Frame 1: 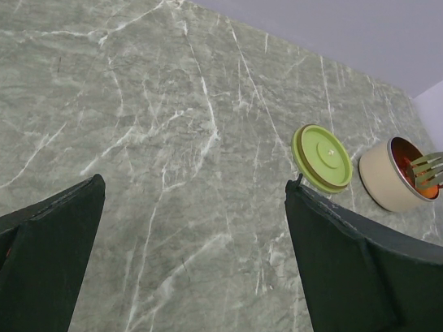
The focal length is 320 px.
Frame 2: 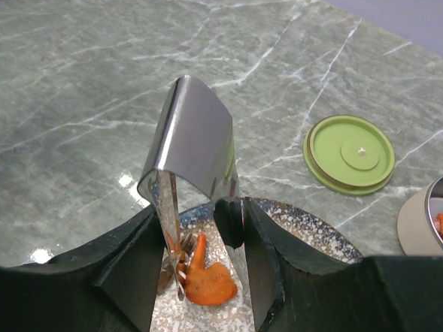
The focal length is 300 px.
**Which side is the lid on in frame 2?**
right

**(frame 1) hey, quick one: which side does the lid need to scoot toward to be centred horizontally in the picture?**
left

